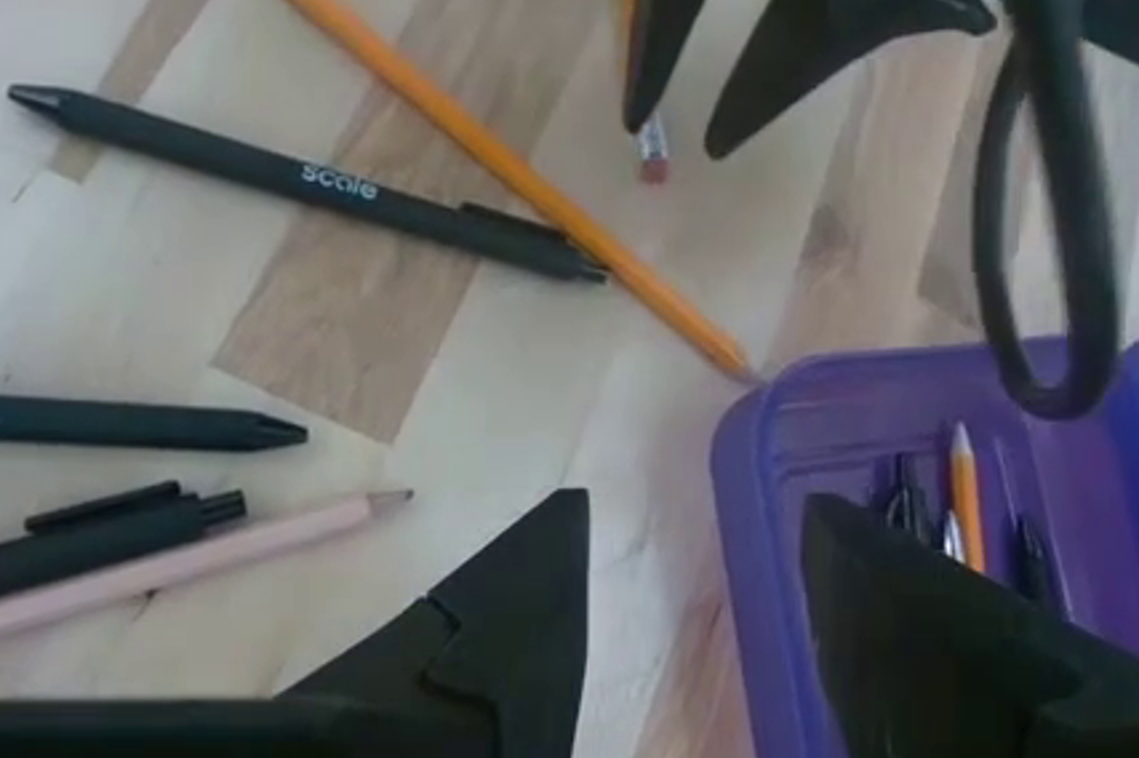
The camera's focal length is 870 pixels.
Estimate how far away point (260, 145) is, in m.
0.217
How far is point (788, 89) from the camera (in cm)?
22.7
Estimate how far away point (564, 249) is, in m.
0.233
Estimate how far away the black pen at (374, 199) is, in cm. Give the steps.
Actual span ~ 14.5 cm
Endpoints: (8, 90), (602, 267)
Apparent span = sqrt((602 - 8)**2 + (267 - 90)**2) = 620 px
Distance = focal length * actual span / apparent span = 870 * 14.5 / 620 = 20.3 cm
